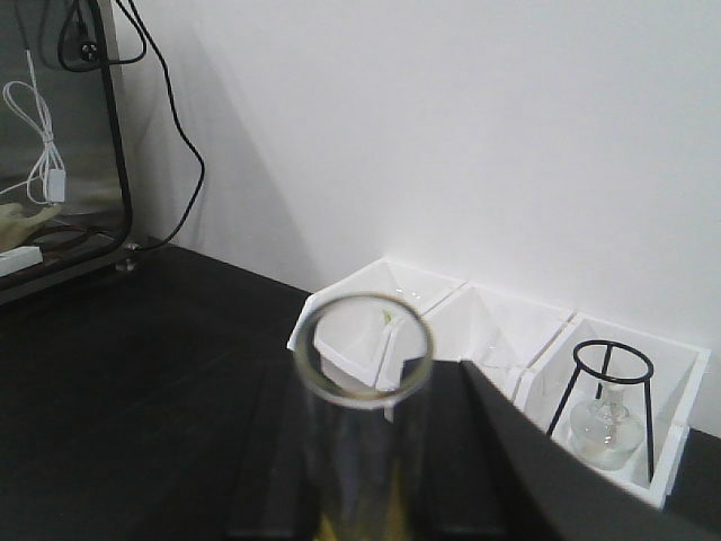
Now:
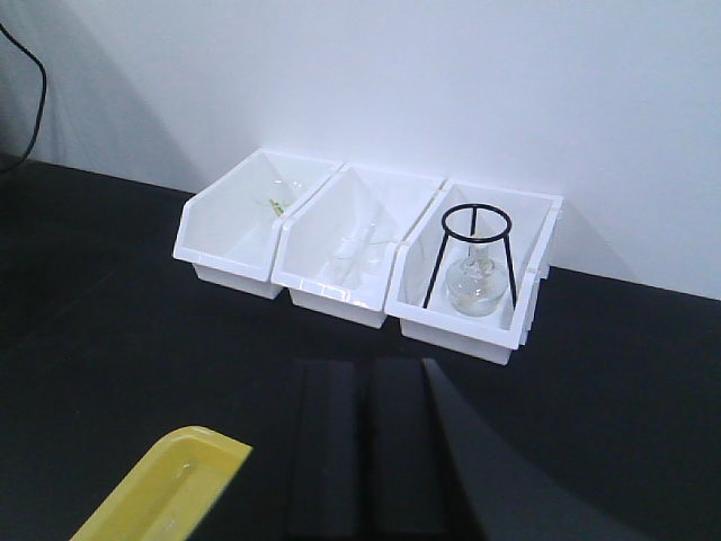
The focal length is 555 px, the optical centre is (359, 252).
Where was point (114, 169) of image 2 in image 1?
[242, 261]
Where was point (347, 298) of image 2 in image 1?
hidden
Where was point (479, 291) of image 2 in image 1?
[608, 439]
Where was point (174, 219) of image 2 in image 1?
[291, 314]
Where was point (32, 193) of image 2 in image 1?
[166, 272]
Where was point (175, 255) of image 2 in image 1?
[289, 345]
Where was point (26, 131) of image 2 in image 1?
[174, 217]
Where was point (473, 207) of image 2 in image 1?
[609, 345]
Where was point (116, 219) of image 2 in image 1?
[236, 305]
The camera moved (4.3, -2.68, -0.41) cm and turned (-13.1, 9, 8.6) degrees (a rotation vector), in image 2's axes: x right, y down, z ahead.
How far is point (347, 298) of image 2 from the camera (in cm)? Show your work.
In image 1: hidden, so can't triangulate
Depth ≈ 67.0 cm
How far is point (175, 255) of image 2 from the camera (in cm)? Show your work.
In image 1: (289, 345)
Lens distortion: small
Without the rotation = (289, 345) rotated by (13.1, -9, -8.6) degrees = (205, 235)
Shift in x = 205 − 175 = 30 px
Pixels from centre = 205 − 359 = -154 px
Depth = (focal length × move right − pixels from centre × move ahead) ÷ shift = (555 × 4.3 − (-154) × (-0.41)) ÷ 30 = (2386.5 − 63.14) ÷ 30 = 2323.36 ÷ 30 = 77.4 cm
